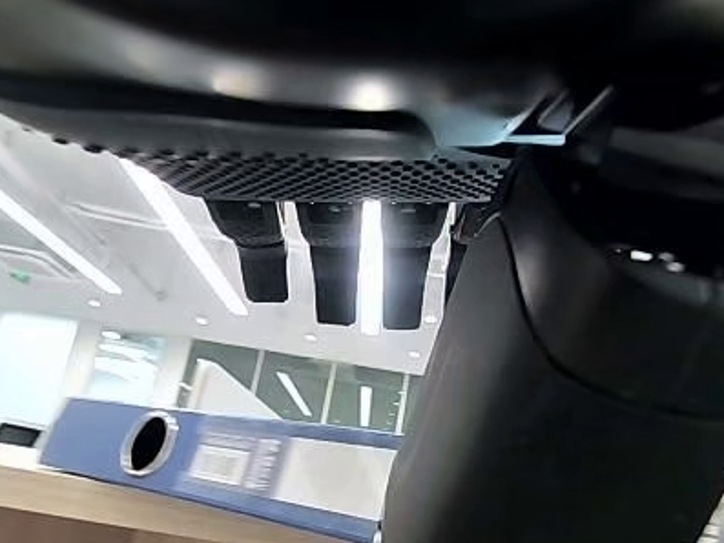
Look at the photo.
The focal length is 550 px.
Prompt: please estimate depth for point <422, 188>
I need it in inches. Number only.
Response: 3.6

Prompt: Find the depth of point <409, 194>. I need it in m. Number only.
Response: 0.096

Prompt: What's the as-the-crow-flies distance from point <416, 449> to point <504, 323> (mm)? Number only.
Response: 25

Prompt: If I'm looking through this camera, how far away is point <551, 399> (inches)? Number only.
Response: 2.4

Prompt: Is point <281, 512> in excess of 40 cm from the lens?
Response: no

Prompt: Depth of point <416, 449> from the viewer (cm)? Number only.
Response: 7.7

